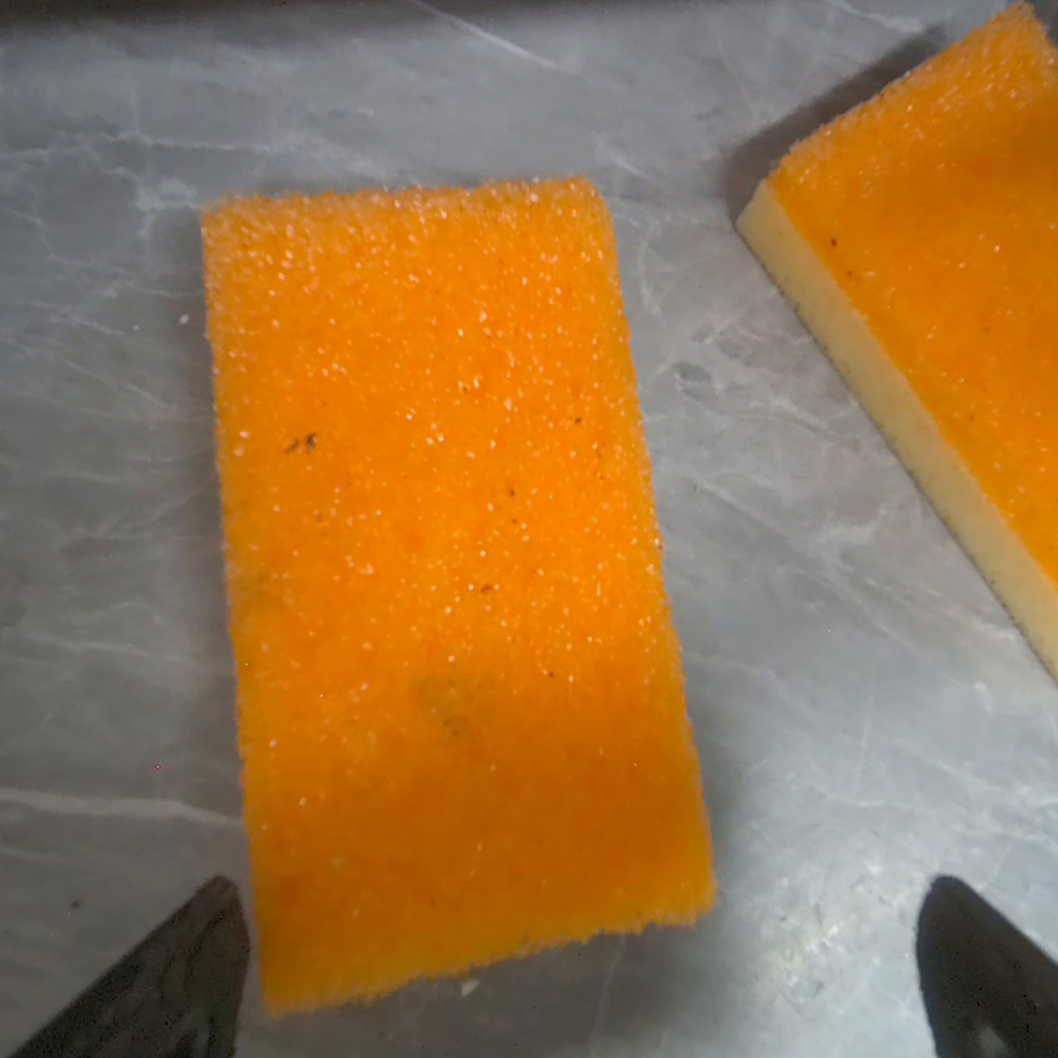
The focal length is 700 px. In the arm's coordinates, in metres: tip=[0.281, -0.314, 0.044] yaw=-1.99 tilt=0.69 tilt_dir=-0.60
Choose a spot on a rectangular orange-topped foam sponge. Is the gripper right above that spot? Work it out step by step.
Rectangular orange-topped foam sponge: at (476, 813)
Spot straight below the gripper: (570, 905)
Error right in the image: about -0.013 m
Error up in the image: about 0.013 m
Image right, in the arm's axes = (cos(yaw), sin(yaw)) = (cos(-1.99), sin(-1.99)) = (-0.407, -0.913)
Image up, in the arm's axes = (-sin(yaw), cos(yaw)) = (0.913, -0.407)
Move = error right * image right + error up * image up = -0.013 * (-0.407, -0.913) + 0.013 * (0.913, -0.407) = (0.017, 0.007) m
Goal = tip + move = (0.281, -0.314) + (0.017, 0.007) = (0.298, -0.307) m
Length of the move = sqrt(0.017^2 + 0.007^2) = 0.018 m
Lined up (within 0.02 m)? 0.018 < 0.02, so yes
